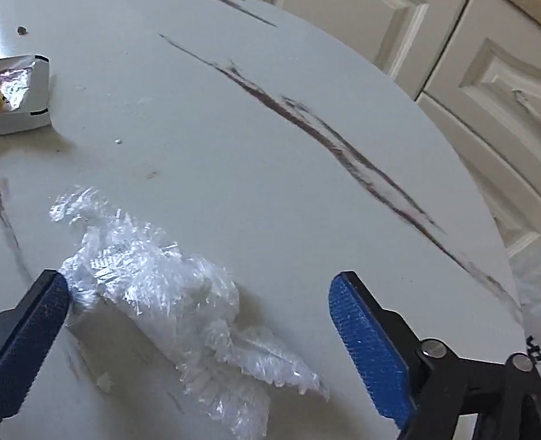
- Compute the depth of the spot at (434, 217) in camera coordinates. No need to be exact. Write numbers in words.
- Seventeen centimetres
- I need to know which of the spot at (455, 179) and the spot at (285, 261) is farther from the camera.
- The spot at (455, 179)
- Guess how far the spot at (288, 234) is from the lens. No need to be exact. Write numbers in words.
- Fifteen centimetres
- Say the depth of the spot at (461, 61). No need to be exact. Write numbers in words.
- Forty-six centimetres
- Between the spot at (362, 343) and the spot at (35, 185), what's closest to the camera?
- The spot at (362, 343)
- Give an estimate of the distance between the spot at (35, 185) and the spot at (434, 217). No need to be exact. Write numbers in words.
- Nineteen centimetres
